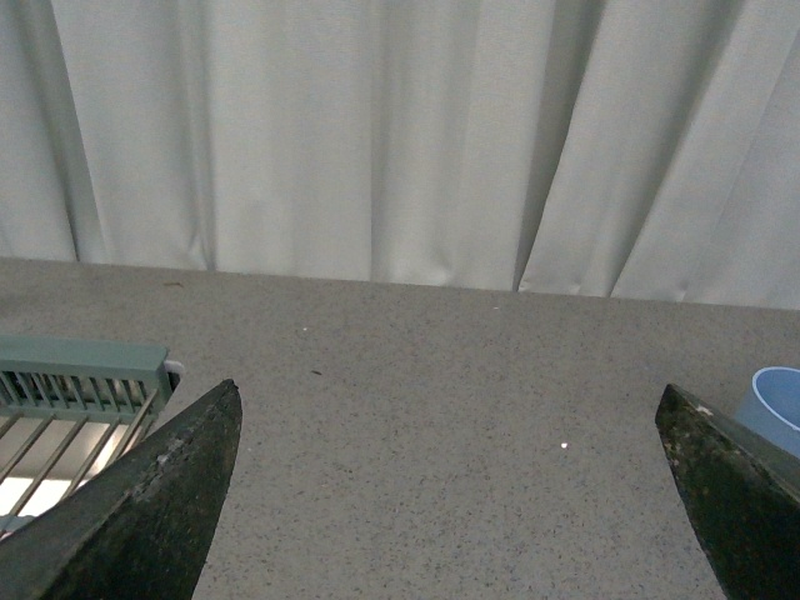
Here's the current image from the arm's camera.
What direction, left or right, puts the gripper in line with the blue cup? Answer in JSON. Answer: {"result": "right"}
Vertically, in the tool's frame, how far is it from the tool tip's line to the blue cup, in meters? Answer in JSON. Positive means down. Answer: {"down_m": 0.177}
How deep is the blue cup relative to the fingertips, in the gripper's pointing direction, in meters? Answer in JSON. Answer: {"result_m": 0.192}
